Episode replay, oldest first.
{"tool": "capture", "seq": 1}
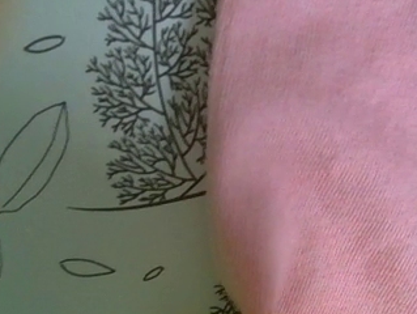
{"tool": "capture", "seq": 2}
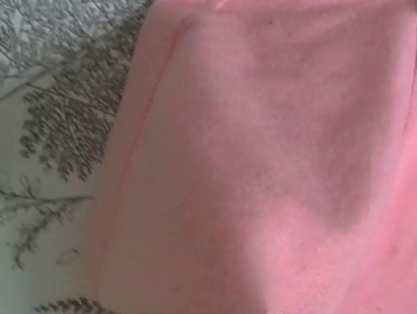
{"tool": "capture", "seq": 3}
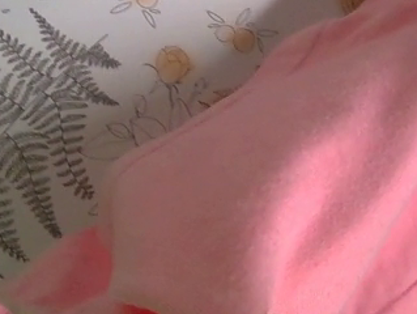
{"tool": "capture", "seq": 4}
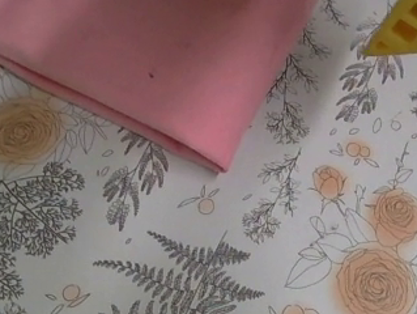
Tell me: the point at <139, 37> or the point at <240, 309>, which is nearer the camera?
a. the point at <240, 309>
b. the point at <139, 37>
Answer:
a
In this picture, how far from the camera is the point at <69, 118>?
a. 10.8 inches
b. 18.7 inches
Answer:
a
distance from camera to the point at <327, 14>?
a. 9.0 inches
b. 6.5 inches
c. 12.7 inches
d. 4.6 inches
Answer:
c
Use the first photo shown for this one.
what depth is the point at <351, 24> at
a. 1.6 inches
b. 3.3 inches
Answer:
b
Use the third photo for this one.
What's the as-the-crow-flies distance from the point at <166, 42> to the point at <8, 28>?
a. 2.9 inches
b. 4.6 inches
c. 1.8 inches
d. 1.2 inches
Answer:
a
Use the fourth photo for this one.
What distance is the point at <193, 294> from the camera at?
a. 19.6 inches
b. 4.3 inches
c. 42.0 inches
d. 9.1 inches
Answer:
d
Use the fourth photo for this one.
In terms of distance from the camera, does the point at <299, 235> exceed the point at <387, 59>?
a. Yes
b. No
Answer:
b
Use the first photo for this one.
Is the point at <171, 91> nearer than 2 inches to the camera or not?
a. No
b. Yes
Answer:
a
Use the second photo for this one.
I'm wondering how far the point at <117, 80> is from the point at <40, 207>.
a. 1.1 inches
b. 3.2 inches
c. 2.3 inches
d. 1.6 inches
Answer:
c
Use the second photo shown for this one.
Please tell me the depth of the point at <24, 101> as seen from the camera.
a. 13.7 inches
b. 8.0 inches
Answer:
b
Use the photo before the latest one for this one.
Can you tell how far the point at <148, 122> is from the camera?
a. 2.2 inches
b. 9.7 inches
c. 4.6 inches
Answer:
b
